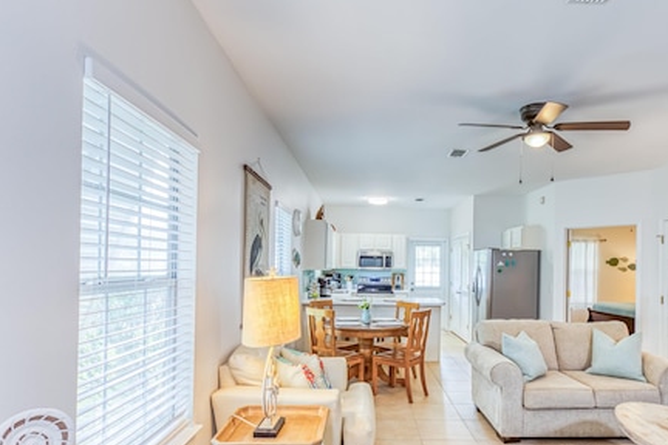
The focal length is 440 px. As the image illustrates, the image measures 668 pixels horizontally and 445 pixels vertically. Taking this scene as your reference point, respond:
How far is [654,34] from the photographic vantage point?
2298 mm

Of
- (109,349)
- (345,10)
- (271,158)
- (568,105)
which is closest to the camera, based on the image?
(109,349)

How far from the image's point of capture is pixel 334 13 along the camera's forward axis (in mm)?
2249

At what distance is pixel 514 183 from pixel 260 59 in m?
4.88

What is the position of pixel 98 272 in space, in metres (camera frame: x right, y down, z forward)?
(-0.80, 0.17, 1.53)

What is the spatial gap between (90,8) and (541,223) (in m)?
6.83

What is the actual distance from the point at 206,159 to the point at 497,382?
2723mm

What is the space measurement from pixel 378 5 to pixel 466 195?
5880mm

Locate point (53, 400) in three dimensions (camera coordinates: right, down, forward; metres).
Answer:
(-0.80, 0.51, 1.28)

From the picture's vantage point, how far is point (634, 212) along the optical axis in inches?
218

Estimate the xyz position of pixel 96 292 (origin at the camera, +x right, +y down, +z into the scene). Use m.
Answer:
(-0.80, 0.24, 1.52)

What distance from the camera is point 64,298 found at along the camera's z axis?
1.32 metres

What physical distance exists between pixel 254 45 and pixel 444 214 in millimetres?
7551

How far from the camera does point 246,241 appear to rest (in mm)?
3182

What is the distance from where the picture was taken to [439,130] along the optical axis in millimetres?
4084

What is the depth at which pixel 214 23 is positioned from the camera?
2.42 metres

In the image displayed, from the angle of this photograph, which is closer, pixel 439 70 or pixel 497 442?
pixel 439 70

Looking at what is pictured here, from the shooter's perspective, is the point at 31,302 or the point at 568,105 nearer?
the point at 31,302

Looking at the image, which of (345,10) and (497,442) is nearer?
(345,10)

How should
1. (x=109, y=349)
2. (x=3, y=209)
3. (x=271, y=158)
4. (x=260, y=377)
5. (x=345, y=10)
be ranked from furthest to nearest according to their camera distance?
(x=271, y=158) → (x=260, y=377) → (x=345, y=10) → (x=109, y=349) → (x=3, y=209)

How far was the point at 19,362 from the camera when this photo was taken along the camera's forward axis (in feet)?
3.79

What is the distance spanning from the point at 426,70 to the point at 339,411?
219 cm

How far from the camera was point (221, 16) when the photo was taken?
234cm
